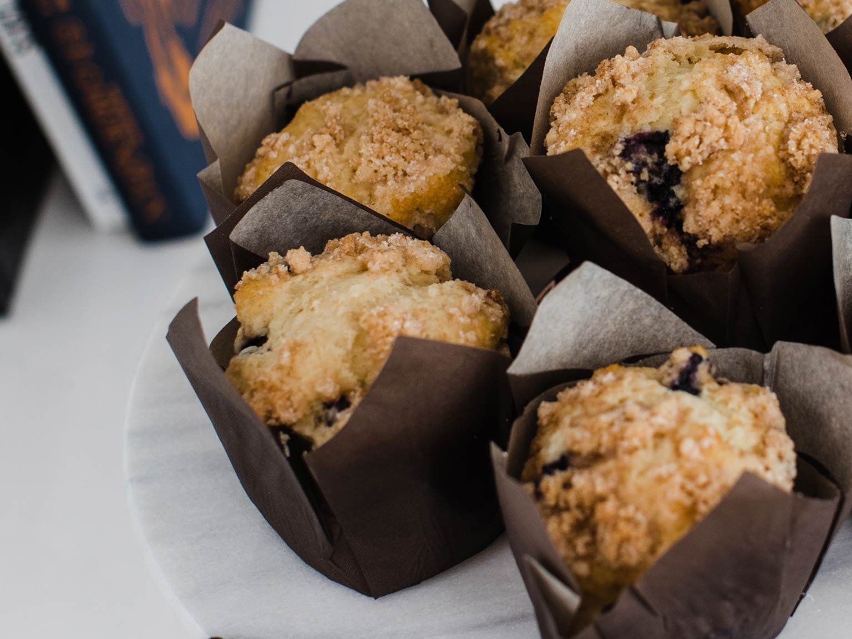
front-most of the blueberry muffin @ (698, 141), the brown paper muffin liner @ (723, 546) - the brown paper muffin liner
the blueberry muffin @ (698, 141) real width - 73mm
